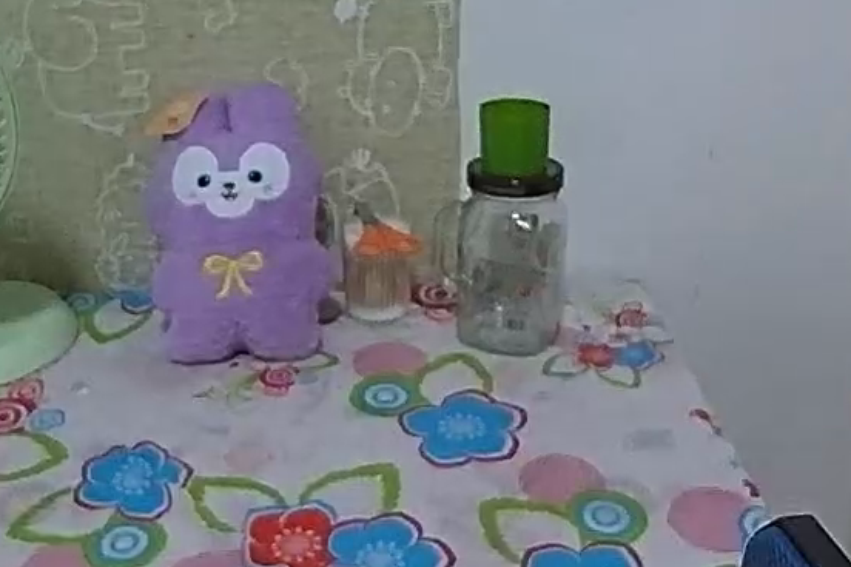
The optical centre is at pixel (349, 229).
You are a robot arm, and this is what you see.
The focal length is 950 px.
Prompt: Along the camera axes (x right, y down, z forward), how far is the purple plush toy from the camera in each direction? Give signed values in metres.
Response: -0.083, -0.056, 0.738

